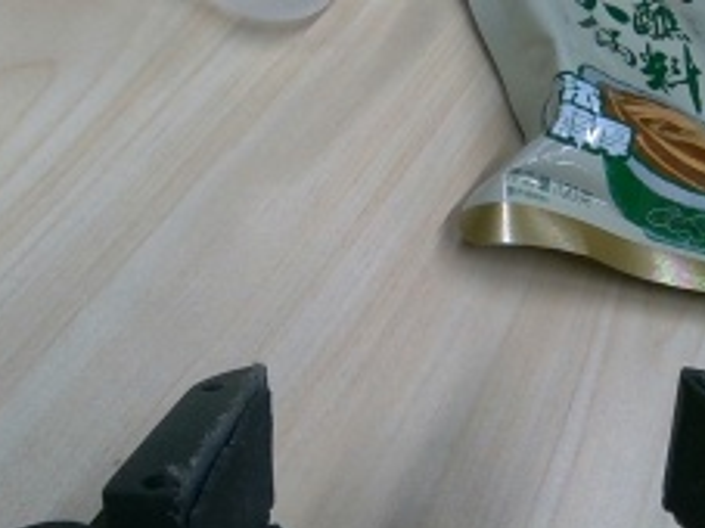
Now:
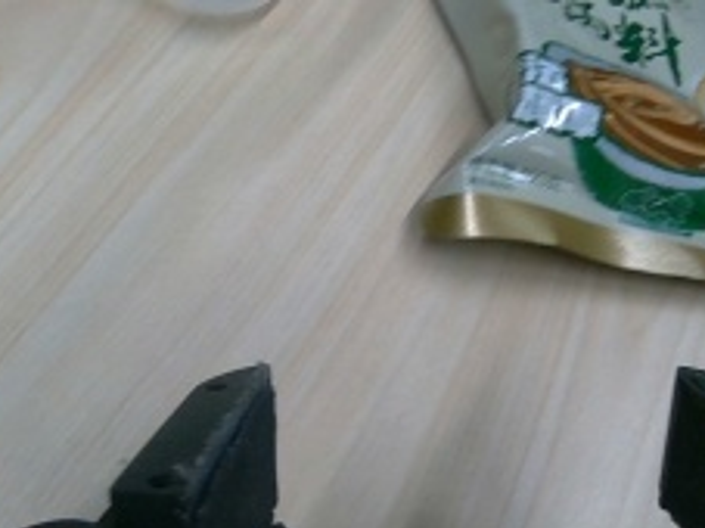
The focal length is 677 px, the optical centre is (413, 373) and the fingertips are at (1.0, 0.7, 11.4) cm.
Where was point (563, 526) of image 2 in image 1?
[587, 523]
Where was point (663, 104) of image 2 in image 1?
[687, 129]
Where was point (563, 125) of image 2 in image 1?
[597, 143]
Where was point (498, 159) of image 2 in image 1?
[534, 172]
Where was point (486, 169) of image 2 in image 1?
[523, 180]
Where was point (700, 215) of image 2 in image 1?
out of view
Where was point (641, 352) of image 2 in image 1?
[662, 361]
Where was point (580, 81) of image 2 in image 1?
[613, 103]
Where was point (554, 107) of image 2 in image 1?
[589, 125]
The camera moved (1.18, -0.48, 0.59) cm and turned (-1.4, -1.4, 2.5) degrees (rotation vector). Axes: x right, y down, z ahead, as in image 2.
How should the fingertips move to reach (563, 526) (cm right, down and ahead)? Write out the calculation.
Same point in image 1: (587, 523)
Lens distortion: small
Without the rotation = (587, 523) rotated by (1.4, 1.4, -2.5) degrees = (610, 499)
Parallax in x = 610 - 563 = 47 px
Pixels from centre = 610 - 413 = 197 px
Depth = (focal length * move right - pixels from centre * move ahead) / parallax = (677 * 1.18 - 197 * 0.59) / 47 = (798.86 - 116.23) / 47 = 682.63 / 47 = 14.5 cm
Right of the camera = (x - centre x) * depth / focal length = (563 - 413) * 14.5 / 677 = 3.2 cm
Down from the camera = (y - centre y) * depth / focal length = (526 - 373) * 14.5 / 677 = 3.3 cm
Offset = (right, down, depth) - fingertips = (3.2, 3.3, 14.5) - (1.0, 0.7, 11.4) = (2.2, 2.6, 3.1) cm
Between the fingers? no
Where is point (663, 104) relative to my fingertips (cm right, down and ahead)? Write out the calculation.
Same point in image 1: (687, 129)
Lens distortion: small
Without the rotation = (687, 129) rotated by (1.4, 1.4, -2.5) degrees = (698, 95)
Parallax in x = 698 - 663 = 35 px
Pixels from centre = 698 - 413 = 285 px
Depth = (focal length * move right - pixels from centre * move ahead) / parallax = (677 * 1.18 - 285 * 0.59) / 35 = (798.86 - 168.15) / 35 = 630.71 / 35 = 18.0 cm
Right of the camera = (x - centre x) * depth / focal length = (663 - 413) * 18.0 / 677 = 6.6 cm
Down from the camera = (y - centre y) * depth / focal length = (104 - 373) * 18.0 / 677 = -7.2 cm
Offset = (right, down, depth) - fingertips = (6.6, -7.2, 18.0) - (1.0, 0.7, 11.4) = (5.6, -7.9, 6.6) cm
Between the fingers? no
